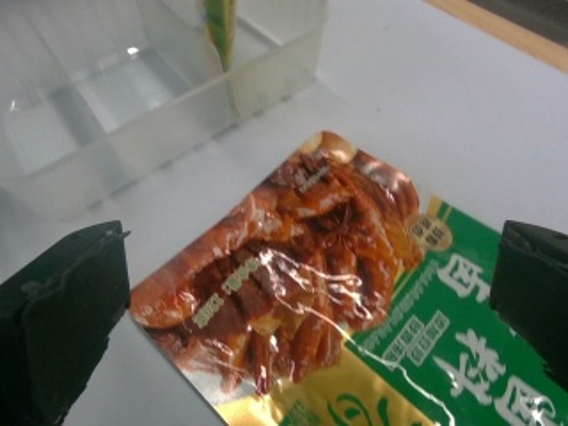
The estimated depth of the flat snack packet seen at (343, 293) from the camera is 18.8 cm.
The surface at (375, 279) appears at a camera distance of 19.1 cm.
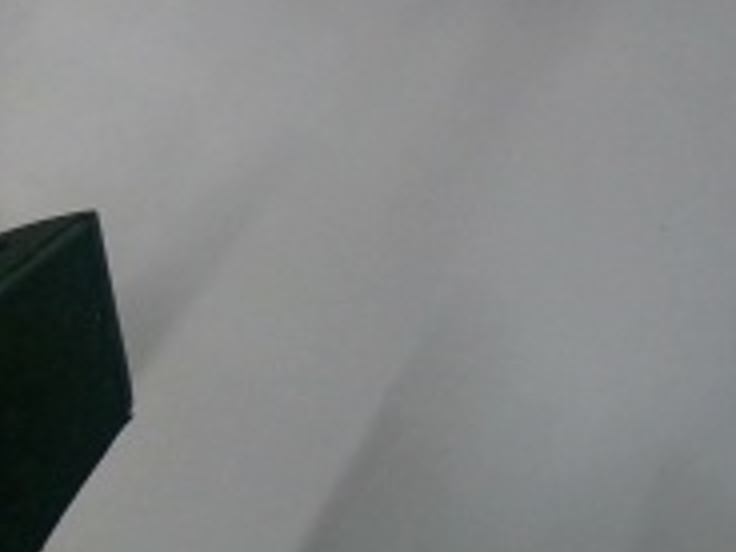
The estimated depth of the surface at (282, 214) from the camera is 16.4 cm.
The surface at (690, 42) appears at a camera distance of 16.5 cm.
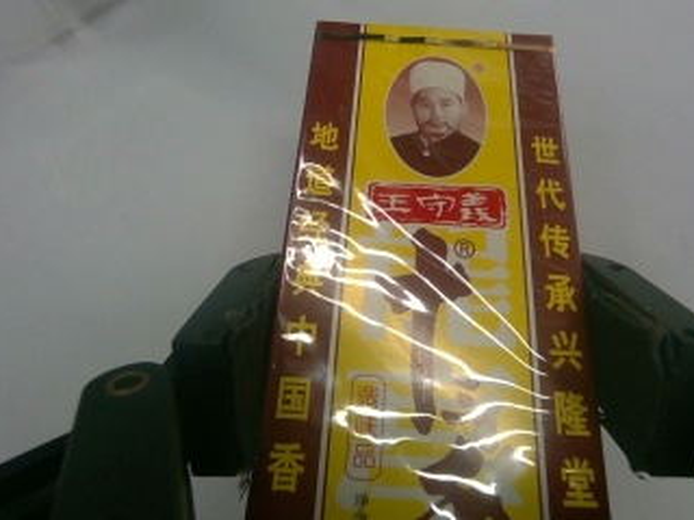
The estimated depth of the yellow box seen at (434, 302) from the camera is 8.4 cm.
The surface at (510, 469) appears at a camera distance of 7.3 cm.
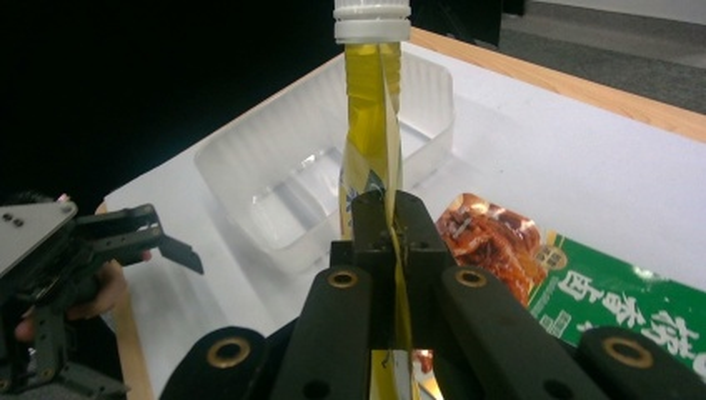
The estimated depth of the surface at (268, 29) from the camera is 121.6 cm.
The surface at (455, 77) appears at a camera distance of 47.8 cm.
